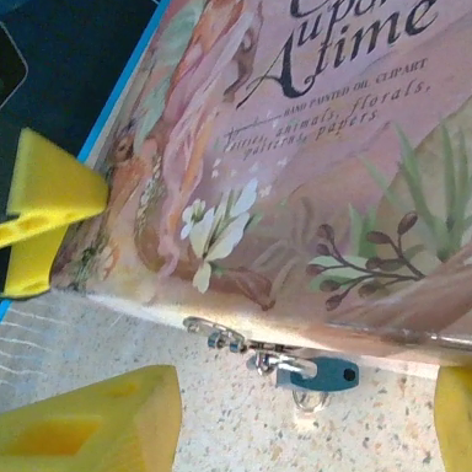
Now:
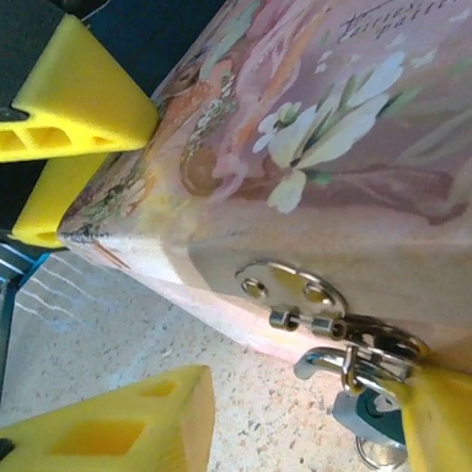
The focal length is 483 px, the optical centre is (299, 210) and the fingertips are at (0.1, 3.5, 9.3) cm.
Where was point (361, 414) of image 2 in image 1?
[294, 382]
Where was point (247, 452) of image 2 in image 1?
[226, 433]
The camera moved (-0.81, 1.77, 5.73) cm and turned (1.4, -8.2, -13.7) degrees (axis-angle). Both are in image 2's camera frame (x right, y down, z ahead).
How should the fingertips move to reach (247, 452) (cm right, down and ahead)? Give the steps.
In image 1: (226, 433)
Lens distortion: small
Corrected for the turn = (226, 433) rotated by (-1.4, 8.2, 13.7) degrees = (243, 428)
Shift in y = 428 - 452 = -24 px
Pixels from centre = 428 - 210 = 218 px
Depth = (focal length × move down - pixels from centre × move ahead) / shift = (483 × 1.77 - 218 × 5.73) / (-24) = (854.91 - 1249.14) / (-24) = -394.23 / (-24) = 16.4 cm
Right of the camera = (x - centre x) × depth / focal length = (247 - 299) × 16.4 / 483 = -1.8 cm
Down from the camera = (y - centre y) × depth / focal length = (452 - 210) × 16.4 / 483 = 8.2 cm
From the fingertips = (right, down, depth) - fingertips = (-1.8, 8.2, 16.4) - (0.1, 3.5, 9.3) = (-1.9, 4.7, 7.1) cm
If I closed now, would that point be between the fingertips? no
